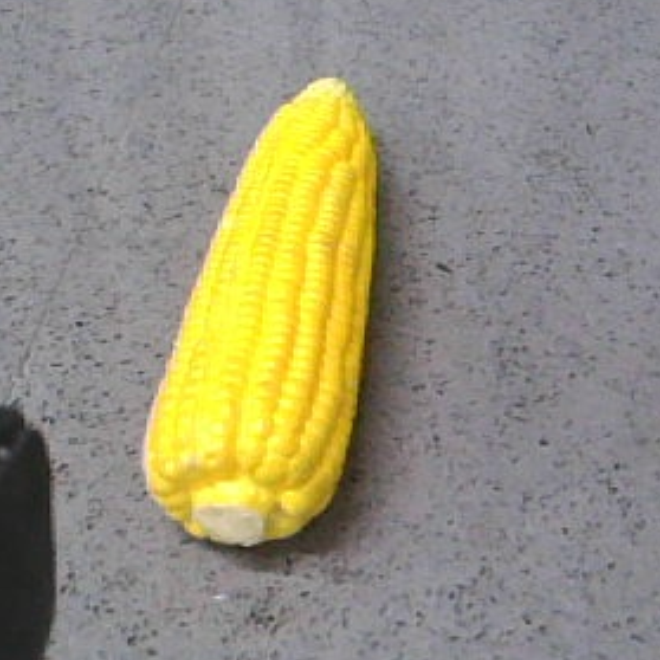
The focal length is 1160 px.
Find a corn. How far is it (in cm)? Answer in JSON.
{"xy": [254, 415], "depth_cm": 27.9}
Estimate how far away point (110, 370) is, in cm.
34.6
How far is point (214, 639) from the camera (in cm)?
28.1
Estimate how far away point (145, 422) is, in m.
0.331
